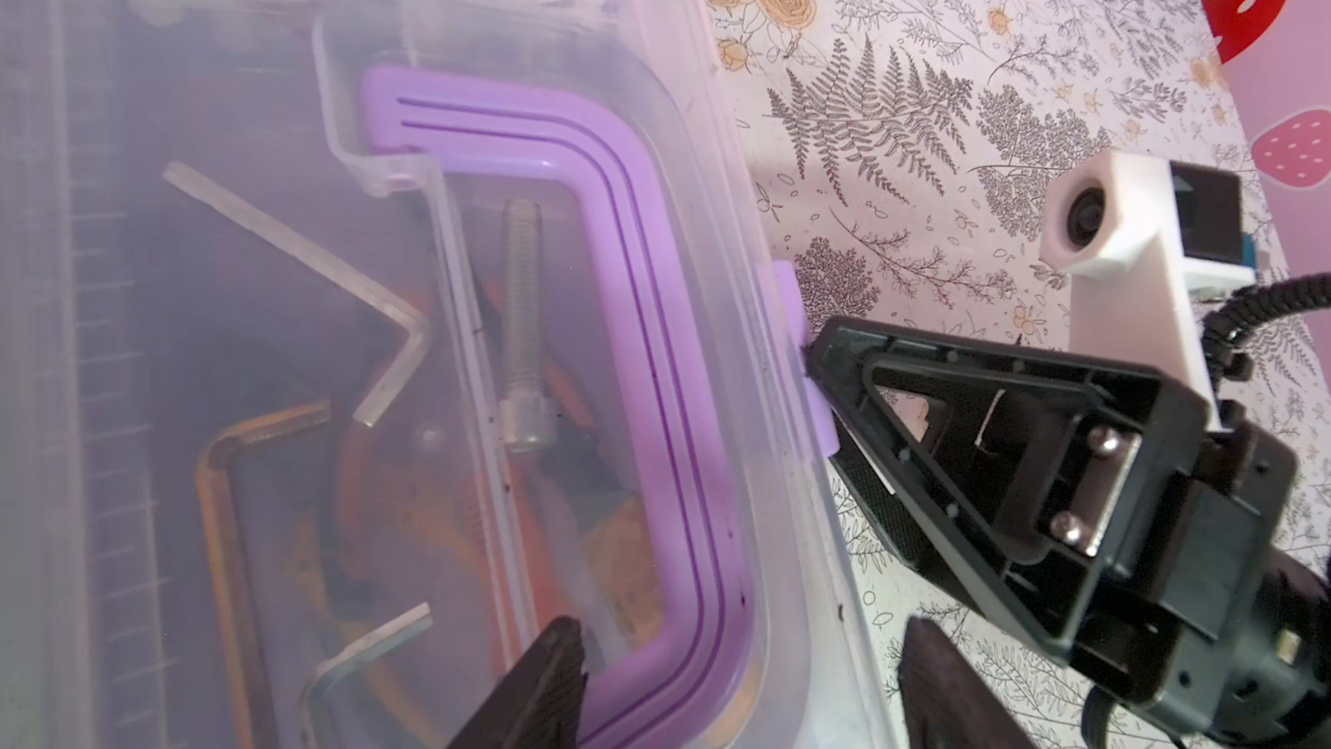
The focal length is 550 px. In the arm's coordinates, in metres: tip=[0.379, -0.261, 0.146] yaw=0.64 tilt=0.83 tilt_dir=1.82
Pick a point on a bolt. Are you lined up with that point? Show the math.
Bolt: at (1101, 440)
Where the gripper would land, going straight down: (671, 611)
Offset right in the picture ≈ 0.085 m
Offset up in the picture ≈ 0.035 m
Picture right, in the arm's axes = (cos(yaw), sin(yaw)) = (cos(0.64), sin(0.64)) = (0.802, 0.597)
Picture up, in the arm's axes = (-sin(yaw), cos(yaw)) = (-0.597, 0.802)
Move = offset right × picture right + offset up × picture up = 0.085 × (0.802, 0.597) + 0.035 × (-0.597, 0.802) = (0.047, 0.079) m
Target = tip + move = (0.379, -0.261) + (0.047, 0.079) = (0.426, -0.182) m
Length of the move = √(0.047² + 0.079²) = 0.092 m
Lined up (within 0.02 m)? 0.092 ≥ 0.02, so no
